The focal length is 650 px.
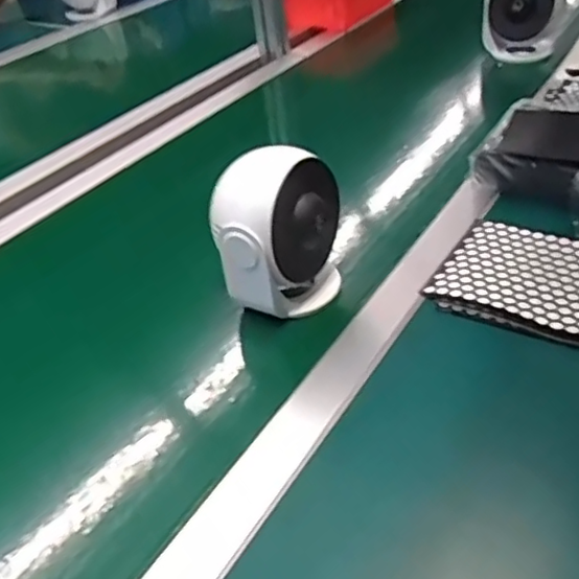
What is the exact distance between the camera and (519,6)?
0.980 m

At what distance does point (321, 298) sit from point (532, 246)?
206 mm

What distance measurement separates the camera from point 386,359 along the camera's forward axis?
1.879ft

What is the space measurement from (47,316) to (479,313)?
0.663 m

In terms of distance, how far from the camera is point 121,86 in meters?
1.525

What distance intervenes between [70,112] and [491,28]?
1.002 m

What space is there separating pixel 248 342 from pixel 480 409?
20.7 centimetres

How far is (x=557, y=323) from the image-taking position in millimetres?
514

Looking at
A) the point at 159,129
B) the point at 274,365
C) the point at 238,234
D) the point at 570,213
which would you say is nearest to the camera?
the point at 238,234

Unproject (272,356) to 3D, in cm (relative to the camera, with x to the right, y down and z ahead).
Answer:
(-1.5, 5.9, 56.8)

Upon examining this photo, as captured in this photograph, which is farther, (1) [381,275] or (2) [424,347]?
(1) [381,275]

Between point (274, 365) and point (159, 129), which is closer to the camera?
point (274, 365)

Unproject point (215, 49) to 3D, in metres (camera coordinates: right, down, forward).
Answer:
(-0.182, -0.597, 1.669)

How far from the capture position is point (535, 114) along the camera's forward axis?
0.741 m

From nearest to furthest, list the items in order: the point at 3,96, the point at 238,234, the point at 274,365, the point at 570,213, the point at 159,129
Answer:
1. the point at 238,234
2. the point at 274,365
3. the point at 570,213
4. the point at 159,129
5. the point at 3,96

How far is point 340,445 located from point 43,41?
1280mm

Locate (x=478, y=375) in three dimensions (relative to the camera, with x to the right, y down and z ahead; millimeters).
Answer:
(159, 73, 539)

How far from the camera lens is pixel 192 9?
5.249 feet

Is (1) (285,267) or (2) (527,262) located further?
(2) (527,262)

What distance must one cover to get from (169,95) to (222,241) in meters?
0.618

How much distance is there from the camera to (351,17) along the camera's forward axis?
125.0 centimetres

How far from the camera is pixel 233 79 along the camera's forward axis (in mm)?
1135

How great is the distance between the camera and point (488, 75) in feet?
3.488
